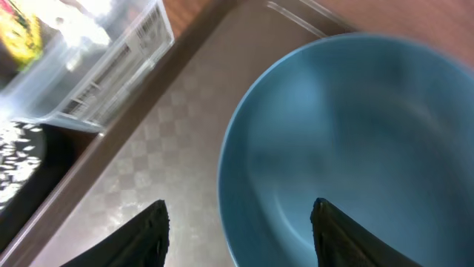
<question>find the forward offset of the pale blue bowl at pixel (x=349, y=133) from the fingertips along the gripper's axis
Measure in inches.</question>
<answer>About 4.4 inches</answer>
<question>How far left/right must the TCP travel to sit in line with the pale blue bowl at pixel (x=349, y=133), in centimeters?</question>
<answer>9.6 centimeters to the right</answer>
